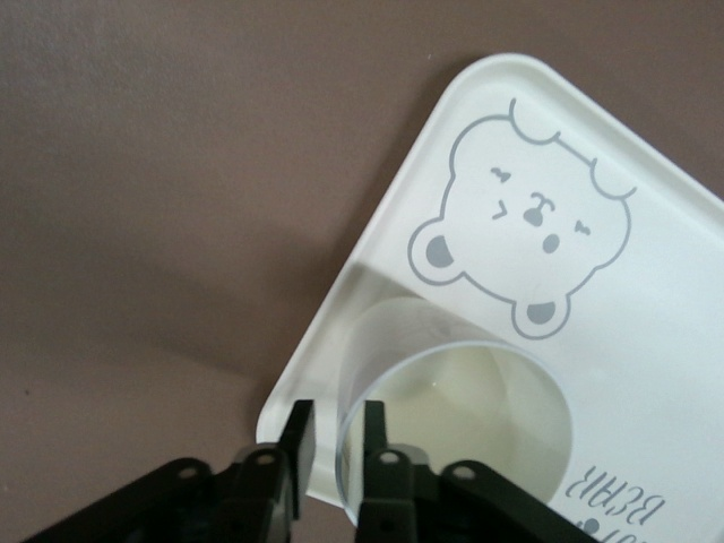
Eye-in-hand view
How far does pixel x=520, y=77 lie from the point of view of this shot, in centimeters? 18.8 cm
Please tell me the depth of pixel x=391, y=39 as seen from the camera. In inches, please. 7.2 in
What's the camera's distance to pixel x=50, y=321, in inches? 7.4 in
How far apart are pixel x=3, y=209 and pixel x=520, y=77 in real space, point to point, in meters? 0.221 m
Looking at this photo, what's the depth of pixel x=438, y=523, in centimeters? 10.7 cm
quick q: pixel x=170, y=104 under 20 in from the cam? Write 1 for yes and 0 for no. 1
